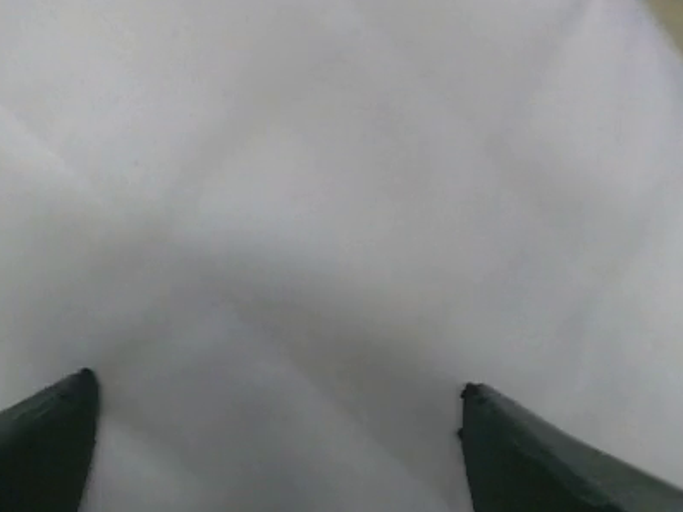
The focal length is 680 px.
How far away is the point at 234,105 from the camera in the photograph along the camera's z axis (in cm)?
15.1

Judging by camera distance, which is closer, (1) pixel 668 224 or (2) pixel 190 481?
(2) pixel 190 481

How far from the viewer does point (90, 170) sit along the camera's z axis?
142 millimetres

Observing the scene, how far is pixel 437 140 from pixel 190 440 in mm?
92

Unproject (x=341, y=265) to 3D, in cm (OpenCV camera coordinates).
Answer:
(0.0, 0.2, 15.8)

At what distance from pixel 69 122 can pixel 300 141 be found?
5.0cm

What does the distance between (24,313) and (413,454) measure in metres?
0.096

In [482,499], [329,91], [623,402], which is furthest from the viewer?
[623,402]

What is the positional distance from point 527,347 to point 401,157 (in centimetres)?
5.8

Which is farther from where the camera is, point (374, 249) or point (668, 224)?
point (668, 224)

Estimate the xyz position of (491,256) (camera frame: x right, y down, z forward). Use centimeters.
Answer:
(3.7, 0.0, 17.1)

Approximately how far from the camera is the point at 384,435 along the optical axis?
162mm

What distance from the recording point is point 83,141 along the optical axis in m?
0.142

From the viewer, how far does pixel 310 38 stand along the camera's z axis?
157 millimetres

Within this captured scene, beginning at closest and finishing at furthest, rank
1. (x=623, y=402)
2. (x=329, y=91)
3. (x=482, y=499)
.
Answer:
(x=482, y=499) → (x=329, y=91) → (x=623, y=402)

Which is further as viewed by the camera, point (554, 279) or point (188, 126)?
point (554, 279)

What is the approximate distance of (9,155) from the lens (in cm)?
13.8

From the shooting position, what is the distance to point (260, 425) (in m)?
0.153

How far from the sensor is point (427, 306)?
16.4cm

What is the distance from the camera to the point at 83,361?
0.467 ft

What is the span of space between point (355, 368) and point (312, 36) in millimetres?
77

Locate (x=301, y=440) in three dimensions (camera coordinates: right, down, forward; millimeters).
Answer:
(-9, 43, 155)

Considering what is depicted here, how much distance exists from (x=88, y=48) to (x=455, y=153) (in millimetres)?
87
